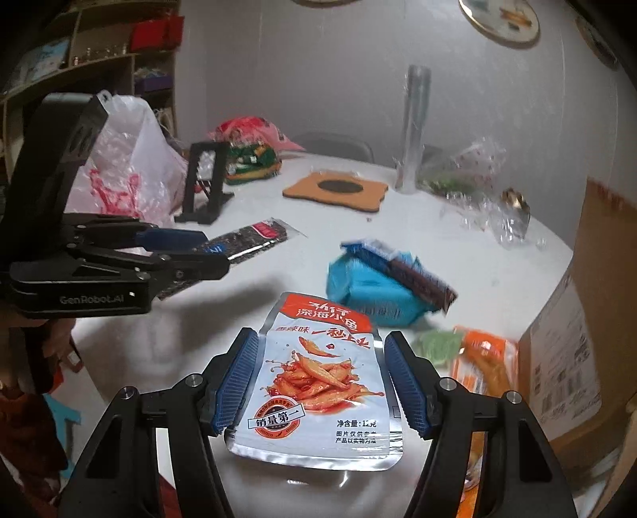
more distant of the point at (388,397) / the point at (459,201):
point at (459,201)
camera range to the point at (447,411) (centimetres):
6
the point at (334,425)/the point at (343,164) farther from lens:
point at (343,164)
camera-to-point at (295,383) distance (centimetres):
10
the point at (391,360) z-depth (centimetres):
10
